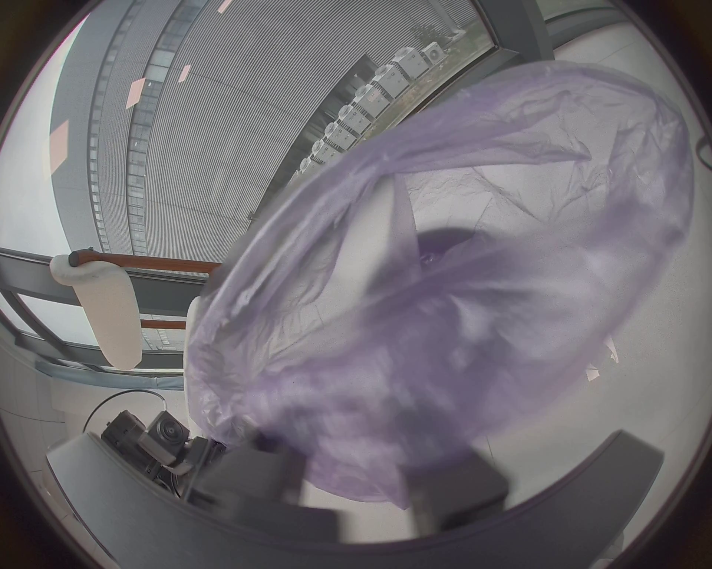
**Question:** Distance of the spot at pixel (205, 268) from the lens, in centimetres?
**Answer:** 37.0 centimetres

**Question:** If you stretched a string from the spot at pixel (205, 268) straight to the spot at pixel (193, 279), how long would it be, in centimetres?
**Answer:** 51.5 centimetres

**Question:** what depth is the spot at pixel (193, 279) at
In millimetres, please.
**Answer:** 708 millimetres

